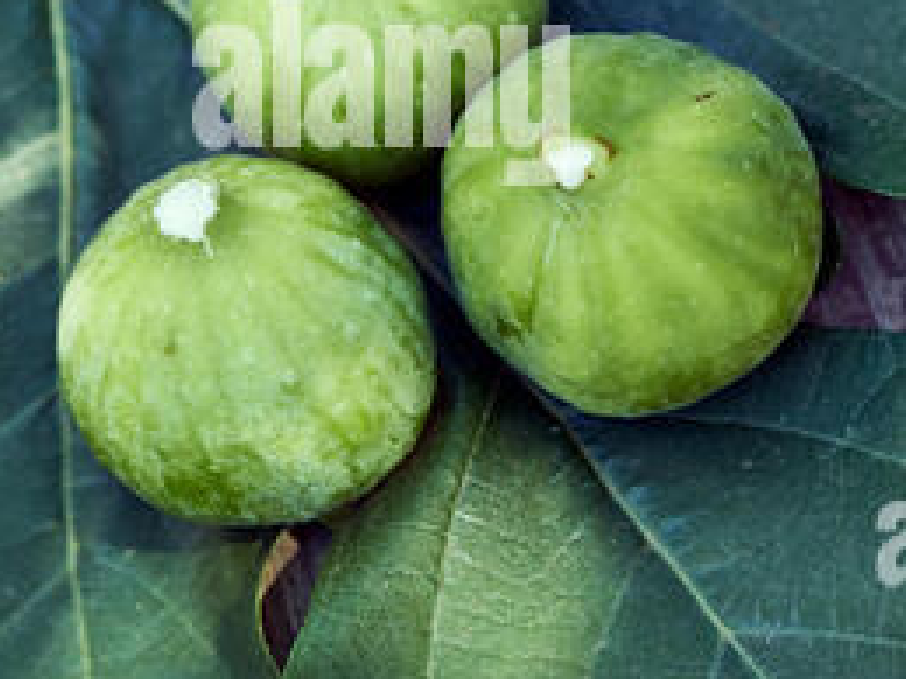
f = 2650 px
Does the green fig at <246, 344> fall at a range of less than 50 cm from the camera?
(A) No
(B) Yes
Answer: (B) Yes
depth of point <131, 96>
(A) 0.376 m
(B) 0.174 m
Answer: (A) 0.376 m
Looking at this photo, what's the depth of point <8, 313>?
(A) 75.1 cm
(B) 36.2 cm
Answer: (B) 36.2 cm
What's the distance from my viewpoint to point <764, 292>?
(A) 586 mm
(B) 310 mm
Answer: (B) 310 mm
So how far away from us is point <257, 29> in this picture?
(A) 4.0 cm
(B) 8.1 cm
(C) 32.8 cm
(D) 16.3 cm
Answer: (C) 32.8 cm
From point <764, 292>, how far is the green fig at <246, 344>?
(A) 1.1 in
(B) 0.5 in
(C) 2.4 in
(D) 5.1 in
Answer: (C) 2.4 in
